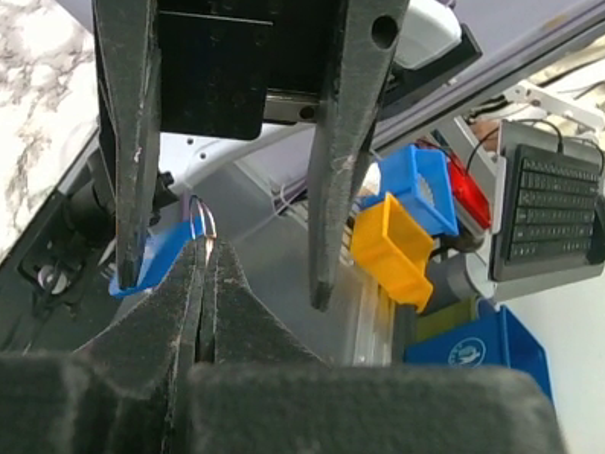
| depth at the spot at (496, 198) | 64.5 centimeters. |
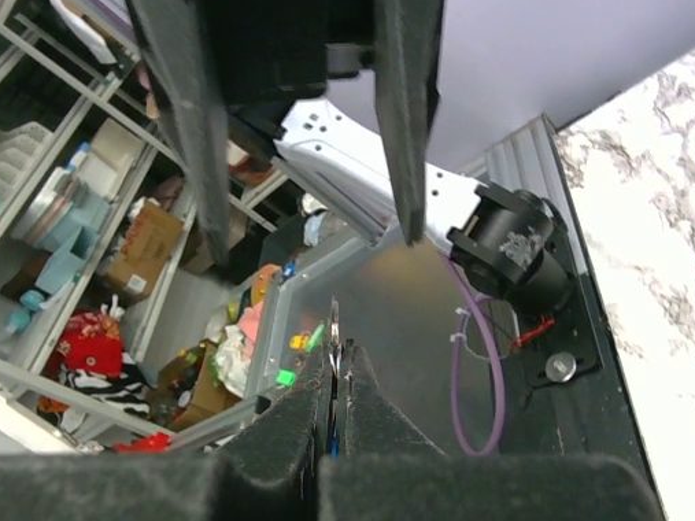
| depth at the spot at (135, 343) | 210.7 centimeters. |
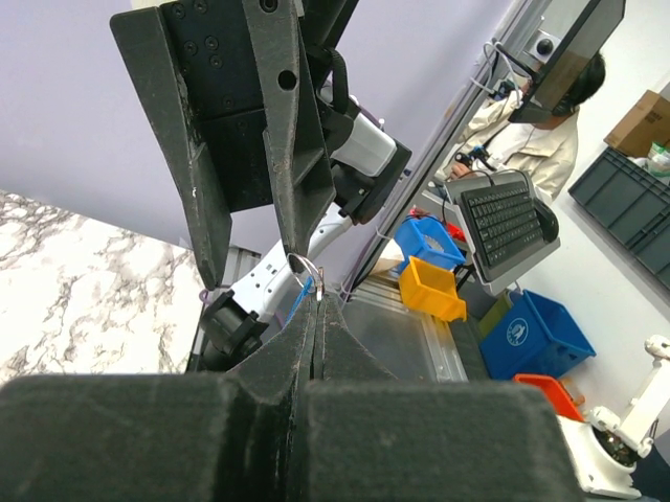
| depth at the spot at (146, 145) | 73.6 centimeters. |
